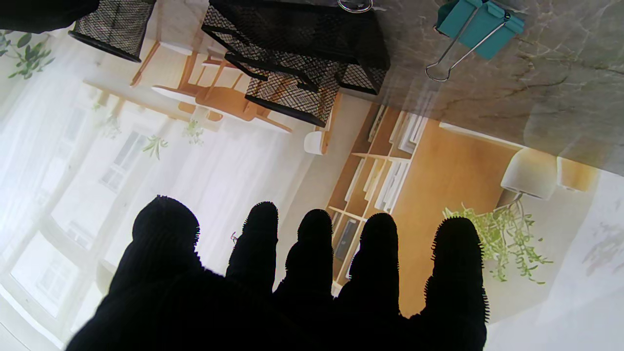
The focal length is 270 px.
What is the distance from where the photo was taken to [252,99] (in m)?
0.344

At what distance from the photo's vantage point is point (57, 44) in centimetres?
77.3

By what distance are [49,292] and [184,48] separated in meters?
0.664

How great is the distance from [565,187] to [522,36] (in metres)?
0.370

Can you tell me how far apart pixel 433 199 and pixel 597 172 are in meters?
0.249

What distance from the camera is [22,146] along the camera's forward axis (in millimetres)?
737

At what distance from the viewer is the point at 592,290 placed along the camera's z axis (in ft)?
1.330

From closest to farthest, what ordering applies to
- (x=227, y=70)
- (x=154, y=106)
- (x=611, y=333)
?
(x=611, y=333) → (x=227, y=70) → (x=154, y=106)

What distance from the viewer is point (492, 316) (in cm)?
44.1

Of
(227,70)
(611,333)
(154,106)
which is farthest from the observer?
(154,106)

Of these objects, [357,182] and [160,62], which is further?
[160,62]

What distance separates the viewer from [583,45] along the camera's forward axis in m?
0.178

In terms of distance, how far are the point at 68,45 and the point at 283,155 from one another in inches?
30.02

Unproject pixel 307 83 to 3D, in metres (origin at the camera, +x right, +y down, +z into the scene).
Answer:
(0.002, -0.100, 0.277)

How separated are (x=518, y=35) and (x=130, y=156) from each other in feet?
2.421

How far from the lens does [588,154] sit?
14.73 inches

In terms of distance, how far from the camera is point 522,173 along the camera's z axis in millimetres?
446

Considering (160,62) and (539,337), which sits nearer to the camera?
(539,337)

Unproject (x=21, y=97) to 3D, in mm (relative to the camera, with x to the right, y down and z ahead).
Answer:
(-840, -242, 770)

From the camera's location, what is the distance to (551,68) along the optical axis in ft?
0.710

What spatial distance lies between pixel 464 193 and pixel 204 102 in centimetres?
57.3

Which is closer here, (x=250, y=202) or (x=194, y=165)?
(x=250, y=202)

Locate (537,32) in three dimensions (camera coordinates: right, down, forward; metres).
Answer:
(0.164, -0.103, 0.184)
